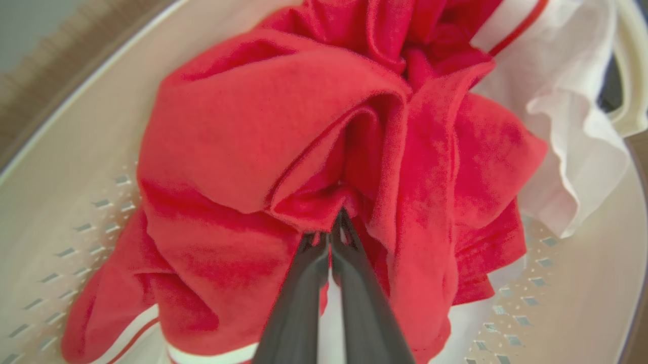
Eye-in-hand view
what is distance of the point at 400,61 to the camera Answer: 10 cm, roughly.
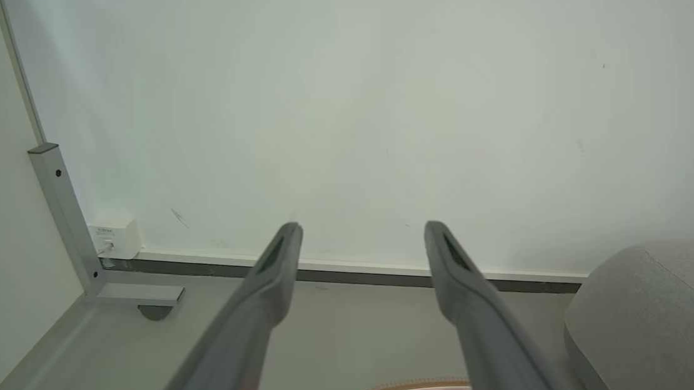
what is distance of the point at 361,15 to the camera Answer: 55 cm, roughly.
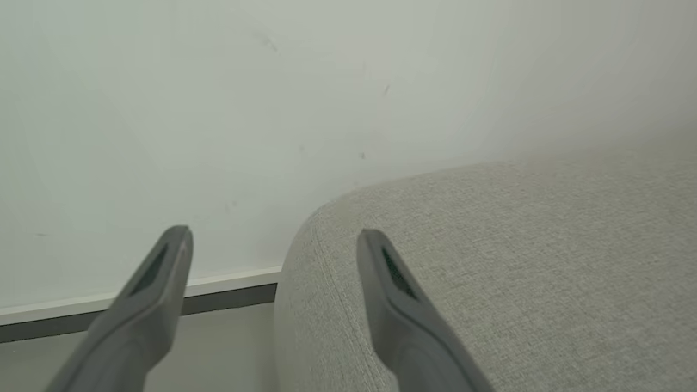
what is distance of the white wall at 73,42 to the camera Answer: 45 cm, roughly.
